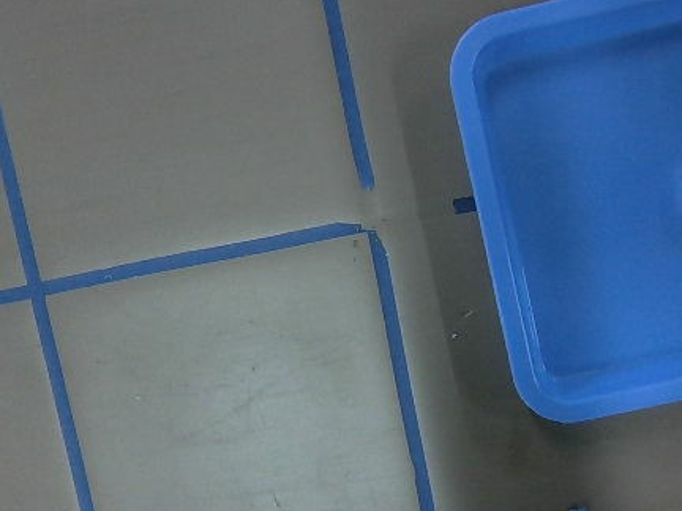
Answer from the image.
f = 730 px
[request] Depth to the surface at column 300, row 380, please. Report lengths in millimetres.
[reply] 511 mm
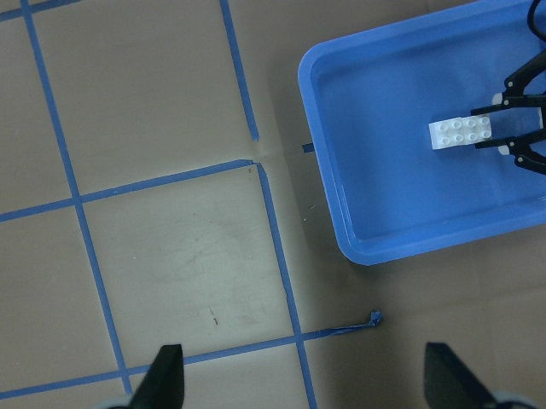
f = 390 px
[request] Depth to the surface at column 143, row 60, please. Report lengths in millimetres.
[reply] 488 mm
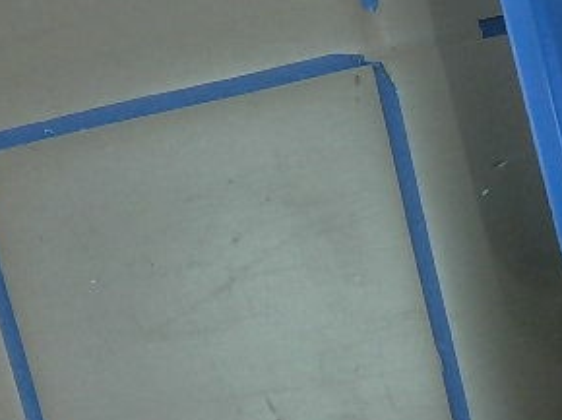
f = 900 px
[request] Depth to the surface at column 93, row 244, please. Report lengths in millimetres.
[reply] 529 mm
